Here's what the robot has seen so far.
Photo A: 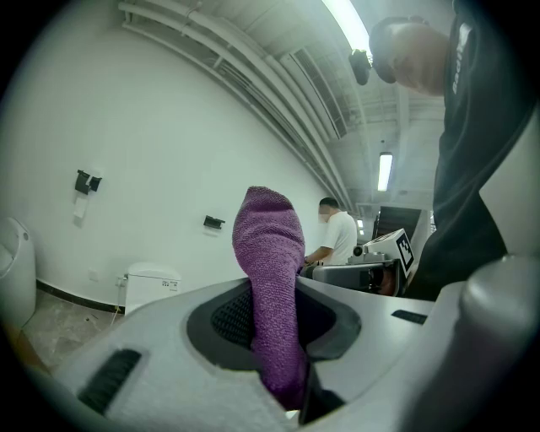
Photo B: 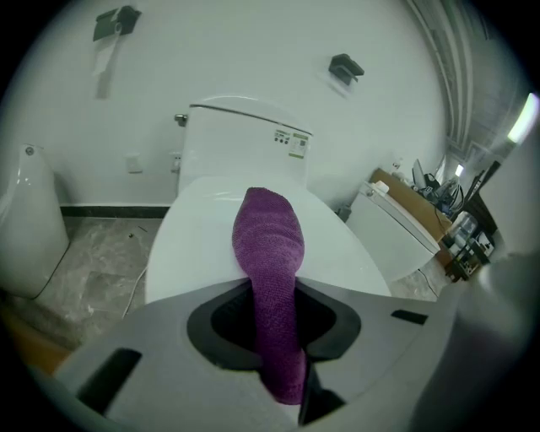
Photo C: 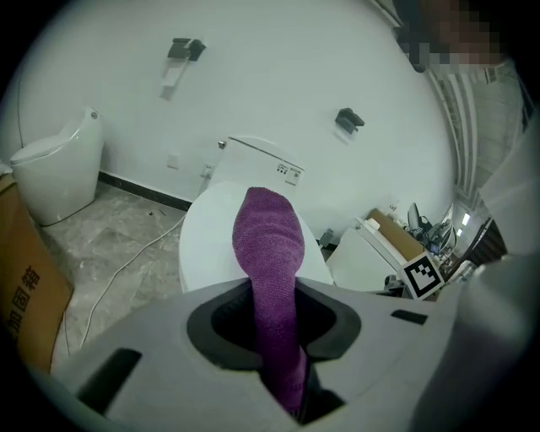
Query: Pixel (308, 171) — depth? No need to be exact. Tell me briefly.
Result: 86 cm, roughly.
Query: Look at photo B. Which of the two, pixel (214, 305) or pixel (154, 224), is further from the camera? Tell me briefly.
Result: Pixel (154, 224), it's more distant.
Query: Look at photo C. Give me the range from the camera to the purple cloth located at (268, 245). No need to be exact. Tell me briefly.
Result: Close to 10 cm.
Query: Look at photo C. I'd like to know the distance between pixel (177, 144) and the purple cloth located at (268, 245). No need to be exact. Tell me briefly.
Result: Just about 92 cm.
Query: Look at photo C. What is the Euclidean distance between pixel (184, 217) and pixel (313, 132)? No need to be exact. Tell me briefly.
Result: I'd say 106 cm.
